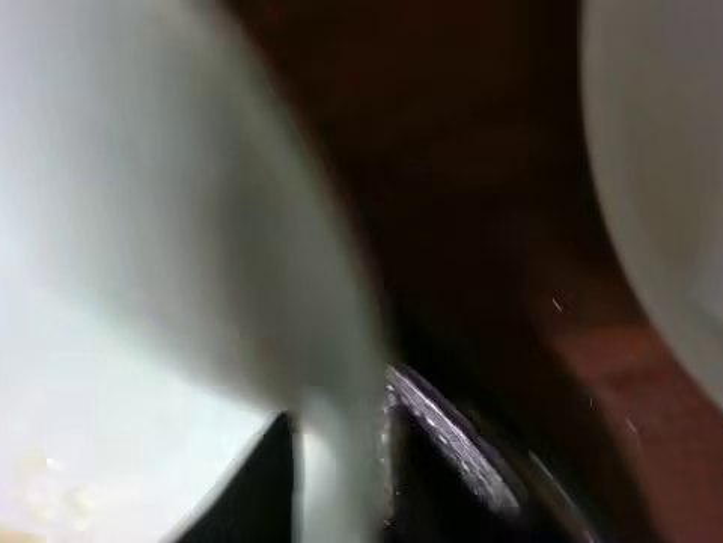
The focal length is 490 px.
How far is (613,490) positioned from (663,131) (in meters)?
0.080

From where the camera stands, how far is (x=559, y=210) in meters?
0.102

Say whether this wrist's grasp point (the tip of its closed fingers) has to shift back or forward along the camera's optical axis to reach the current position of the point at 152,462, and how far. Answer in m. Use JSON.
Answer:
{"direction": "forward", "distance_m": 0.030}

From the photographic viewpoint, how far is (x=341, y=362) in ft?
0.362

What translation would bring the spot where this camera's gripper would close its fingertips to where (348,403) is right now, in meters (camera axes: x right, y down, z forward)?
(0.003, -0.005, 0.016)

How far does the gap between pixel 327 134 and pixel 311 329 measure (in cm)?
4.3

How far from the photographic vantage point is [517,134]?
99mm

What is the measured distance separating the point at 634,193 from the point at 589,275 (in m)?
0.018

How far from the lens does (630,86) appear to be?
0.317 ft

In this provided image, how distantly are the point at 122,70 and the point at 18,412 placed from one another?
0.311 feet

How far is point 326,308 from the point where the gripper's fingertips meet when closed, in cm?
3.0

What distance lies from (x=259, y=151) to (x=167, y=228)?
0.091 feet

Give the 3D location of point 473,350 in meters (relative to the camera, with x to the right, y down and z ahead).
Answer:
(0.025, 0.018, 0.111)

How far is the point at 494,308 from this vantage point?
0.355 feet

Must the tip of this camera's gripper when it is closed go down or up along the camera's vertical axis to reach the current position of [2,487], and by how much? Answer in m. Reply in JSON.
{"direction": "down", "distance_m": 0.028}

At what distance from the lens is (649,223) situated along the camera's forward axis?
102 millimetres

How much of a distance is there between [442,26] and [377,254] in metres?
0.047

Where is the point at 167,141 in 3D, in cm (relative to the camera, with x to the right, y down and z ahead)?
(-4.2, -2.8, 10.3)

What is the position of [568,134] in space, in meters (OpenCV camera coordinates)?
(0.041, -0.027, 0.099)

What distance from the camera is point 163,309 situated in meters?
0.113

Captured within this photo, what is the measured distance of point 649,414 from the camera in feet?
0.363

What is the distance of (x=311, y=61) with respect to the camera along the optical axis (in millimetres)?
99
